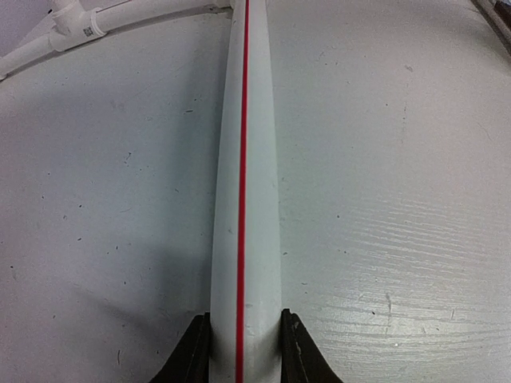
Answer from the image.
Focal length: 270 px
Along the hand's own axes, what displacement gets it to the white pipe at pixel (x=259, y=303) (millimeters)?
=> 4 millimetres right; 12 millimetres up; 0 millimetres forward
